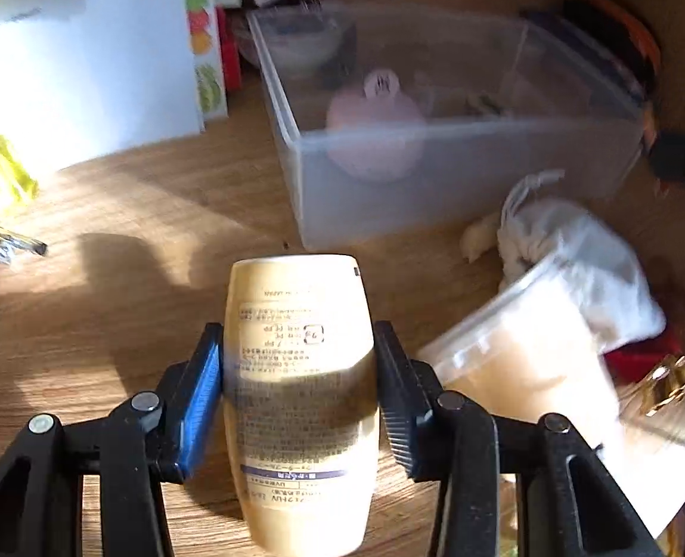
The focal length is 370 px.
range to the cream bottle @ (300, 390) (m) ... 0.091
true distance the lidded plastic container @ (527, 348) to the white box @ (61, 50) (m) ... 0.262
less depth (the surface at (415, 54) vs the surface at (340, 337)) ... surface at (340, 337)
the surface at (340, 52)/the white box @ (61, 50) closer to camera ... white box @ (61, 50)
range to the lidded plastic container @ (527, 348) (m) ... 0.099
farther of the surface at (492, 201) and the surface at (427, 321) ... surface at (492, 201)
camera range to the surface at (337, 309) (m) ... 0.101
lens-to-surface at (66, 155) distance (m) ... 0.191
